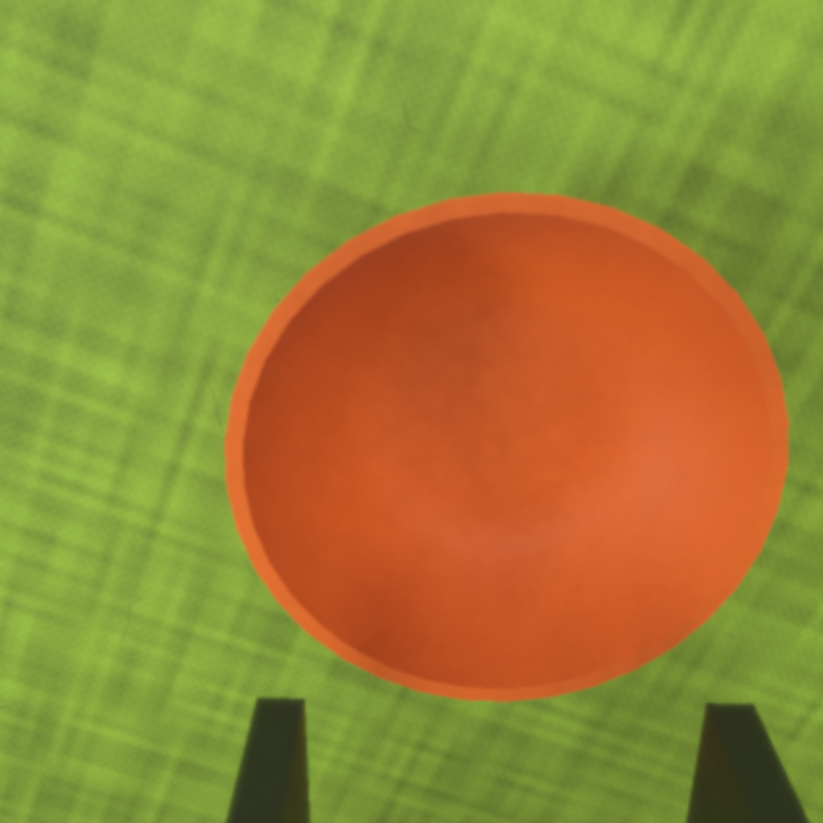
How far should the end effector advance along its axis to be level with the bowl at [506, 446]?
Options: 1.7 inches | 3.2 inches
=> 3.2 inches
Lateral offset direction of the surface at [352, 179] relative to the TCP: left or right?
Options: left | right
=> left
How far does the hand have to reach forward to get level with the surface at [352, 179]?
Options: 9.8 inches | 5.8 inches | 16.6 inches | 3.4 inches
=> 3.4 inches
